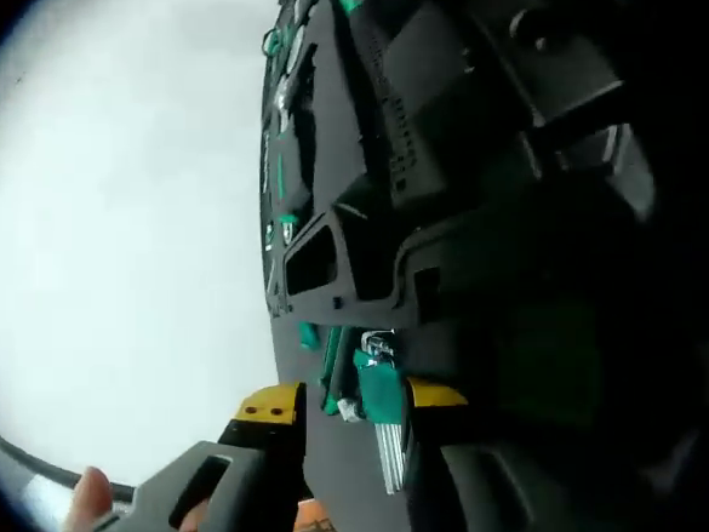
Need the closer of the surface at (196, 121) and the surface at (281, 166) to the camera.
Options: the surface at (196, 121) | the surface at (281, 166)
the surface at (281, 166)
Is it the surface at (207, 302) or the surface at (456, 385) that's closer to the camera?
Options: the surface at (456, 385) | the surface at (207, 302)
the surface at (456, 385)
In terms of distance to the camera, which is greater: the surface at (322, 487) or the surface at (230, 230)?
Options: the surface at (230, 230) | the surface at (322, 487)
the surface at (230, 230)
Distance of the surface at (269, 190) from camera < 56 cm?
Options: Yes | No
Yes
